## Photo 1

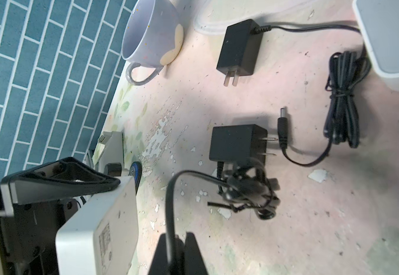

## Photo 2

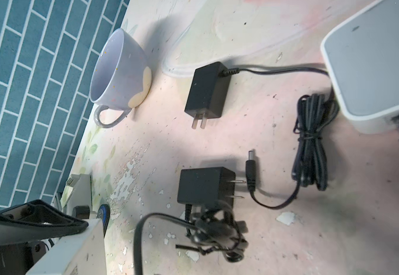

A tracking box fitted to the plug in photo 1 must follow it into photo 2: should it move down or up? down
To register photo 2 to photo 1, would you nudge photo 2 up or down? up
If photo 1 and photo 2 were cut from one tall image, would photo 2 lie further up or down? up
